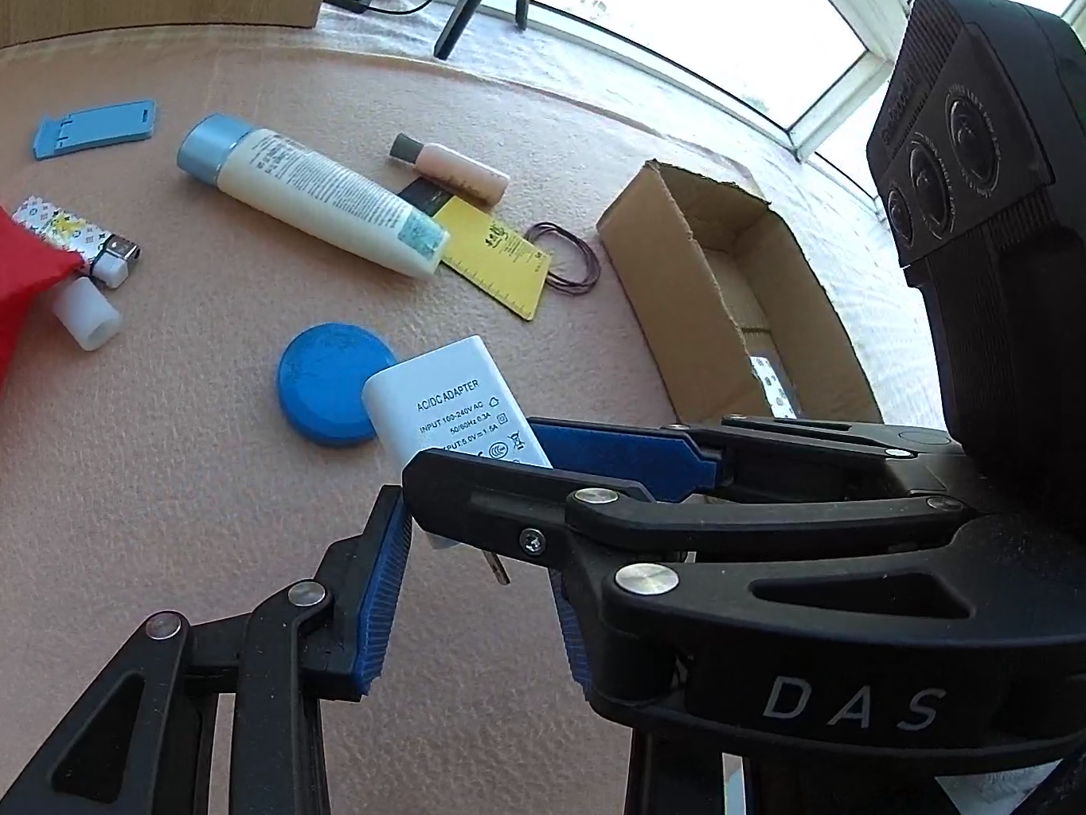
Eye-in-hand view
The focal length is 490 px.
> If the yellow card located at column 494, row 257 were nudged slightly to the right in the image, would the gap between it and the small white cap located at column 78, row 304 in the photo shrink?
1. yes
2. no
2
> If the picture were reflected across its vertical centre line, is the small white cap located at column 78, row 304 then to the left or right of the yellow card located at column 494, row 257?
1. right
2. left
1
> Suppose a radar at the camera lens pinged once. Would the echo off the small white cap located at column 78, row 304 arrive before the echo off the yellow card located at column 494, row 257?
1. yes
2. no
1
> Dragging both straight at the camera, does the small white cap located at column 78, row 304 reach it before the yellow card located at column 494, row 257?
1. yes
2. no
1
